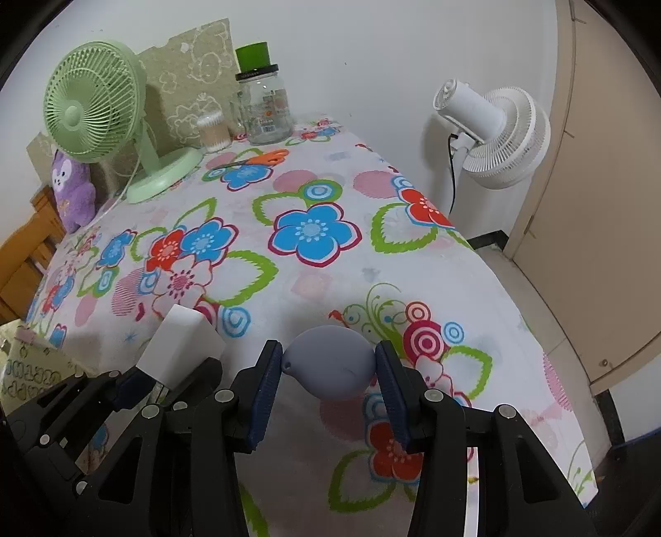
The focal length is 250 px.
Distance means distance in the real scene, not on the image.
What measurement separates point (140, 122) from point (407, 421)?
498mm

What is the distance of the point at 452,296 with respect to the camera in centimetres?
16.8

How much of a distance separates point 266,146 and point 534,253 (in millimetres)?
1196

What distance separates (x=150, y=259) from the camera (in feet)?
0.767

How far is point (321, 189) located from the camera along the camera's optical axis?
268mm

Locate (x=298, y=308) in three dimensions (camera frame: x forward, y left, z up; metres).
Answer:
(0.177, 0.021, -0.018)

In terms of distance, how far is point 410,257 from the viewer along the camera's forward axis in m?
0.195

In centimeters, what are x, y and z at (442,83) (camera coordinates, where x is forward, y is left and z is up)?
(46.6, -30.0, 52.6)

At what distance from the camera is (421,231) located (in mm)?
212

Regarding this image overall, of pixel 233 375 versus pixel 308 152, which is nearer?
pixel 233 375

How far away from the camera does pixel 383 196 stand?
0.818ft

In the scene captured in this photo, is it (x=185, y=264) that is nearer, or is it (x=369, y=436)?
(x=369, y=436)

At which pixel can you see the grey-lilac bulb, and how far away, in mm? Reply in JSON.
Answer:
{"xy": [331, 362], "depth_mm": 113}

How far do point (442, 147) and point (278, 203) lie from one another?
627mm

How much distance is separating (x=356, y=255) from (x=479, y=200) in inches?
37.06

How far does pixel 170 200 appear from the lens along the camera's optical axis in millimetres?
314

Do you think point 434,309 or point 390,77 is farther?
point 390,77

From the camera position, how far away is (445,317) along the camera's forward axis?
159mm
